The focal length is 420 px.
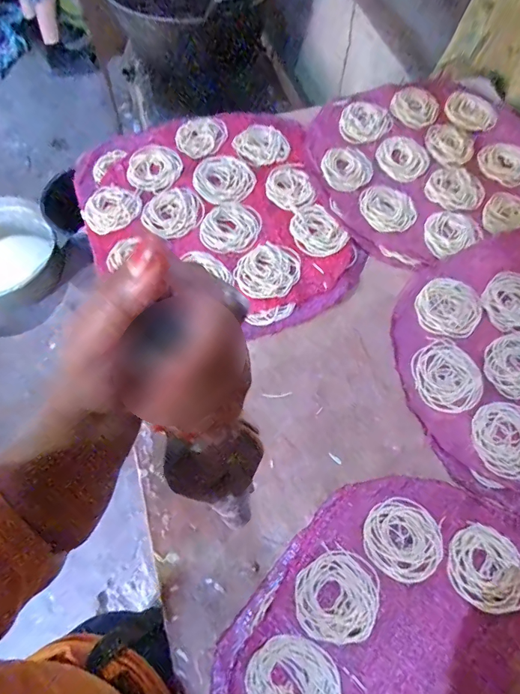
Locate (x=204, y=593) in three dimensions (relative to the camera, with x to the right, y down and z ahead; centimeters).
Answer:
(-5.4, 23.8, 40.7)

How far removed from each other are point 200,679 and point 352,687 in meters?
0.14

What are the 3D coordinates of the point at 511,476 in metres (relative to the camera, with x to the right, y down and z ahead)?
(0.264, 0.136, 0.443)

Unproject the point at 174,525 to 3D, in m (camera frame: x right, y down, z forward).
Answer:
(-0.087, 0.182, 0.429)

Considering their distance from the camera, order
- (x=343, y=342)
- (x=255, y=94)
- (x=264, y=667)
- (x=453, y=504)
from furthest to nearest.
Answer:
(x=255, y=94), (x=343, y=342), (x=453, y=504), (x=264, y=667)

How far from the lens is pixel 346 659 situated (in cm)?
37.9

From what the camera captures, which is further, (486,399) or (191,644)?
(486,399)

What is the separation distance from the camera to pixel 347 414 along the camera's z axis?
1.552 ft

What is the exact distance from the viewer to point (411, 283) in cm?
53.2

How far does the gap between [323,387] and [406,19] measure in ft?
3.20

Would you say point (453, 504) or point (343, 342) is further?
point (343, 342)

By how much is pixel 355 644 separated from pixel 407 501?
139 mm

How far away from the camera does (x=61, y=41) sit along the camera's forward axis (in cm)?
212.2

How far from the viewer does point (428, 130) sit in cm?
62.3

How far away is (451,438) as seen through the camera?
17.96 inches

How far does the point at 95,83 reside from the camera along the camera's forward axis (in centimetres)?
217.1

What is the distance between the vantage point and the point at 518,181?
0.59 metres

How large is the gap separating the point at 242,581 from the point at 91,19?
7.483 ft

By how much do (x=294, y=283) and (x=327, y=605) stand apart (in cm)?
34.7

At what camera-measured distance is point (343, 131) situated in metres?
0.61

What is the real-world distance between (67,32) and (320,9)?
1.65 metres

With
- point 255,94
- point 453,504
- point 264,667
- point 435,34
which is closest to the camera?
point 264,667

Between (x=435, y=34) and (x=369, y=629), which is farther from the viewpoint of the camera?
(x=435, y=34)
